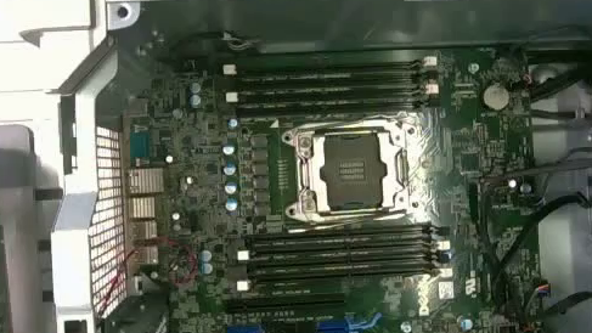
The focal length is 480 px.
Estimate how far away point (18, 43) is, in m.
0.379
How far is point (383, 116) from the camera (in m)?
0.363
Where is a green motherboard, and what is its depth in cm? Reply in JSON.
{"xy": [224, 190], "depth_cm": 36.1}
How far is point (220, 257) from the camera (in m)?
0.360
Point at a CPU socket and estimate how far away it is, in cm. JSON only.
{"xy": [354, 165], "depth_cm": 36.1}
